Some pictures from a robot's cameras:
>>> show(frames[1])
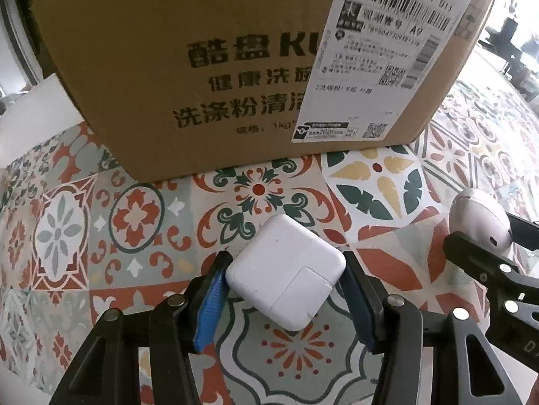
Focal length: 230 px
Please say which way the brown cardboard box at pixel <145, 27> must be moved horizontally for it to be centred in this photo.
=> right
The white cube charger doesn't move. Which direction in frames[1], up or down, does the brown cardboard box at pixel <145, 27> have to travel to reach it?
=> down
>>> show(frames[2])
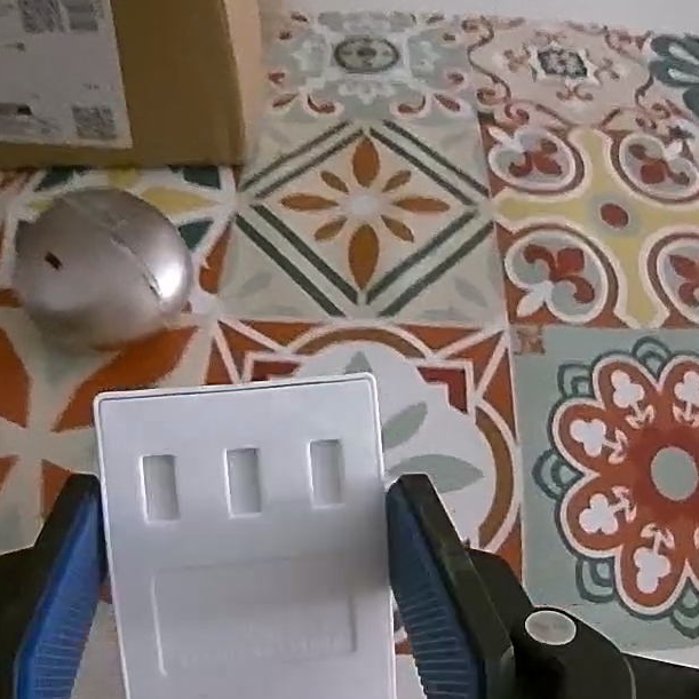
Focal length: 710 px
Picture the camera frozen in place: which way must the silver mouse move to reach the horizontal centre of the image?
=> right
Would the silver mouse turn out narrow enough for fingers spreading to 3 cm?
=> no
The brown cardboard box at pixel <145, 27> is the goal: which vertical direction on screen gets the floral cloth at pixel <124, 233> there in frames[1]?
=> up
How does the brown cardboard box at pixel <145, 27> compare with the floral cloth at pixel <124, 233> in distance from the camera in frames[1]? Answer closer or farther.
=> closer
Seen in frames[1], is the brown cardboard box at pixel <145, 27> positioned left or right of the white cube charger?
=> left
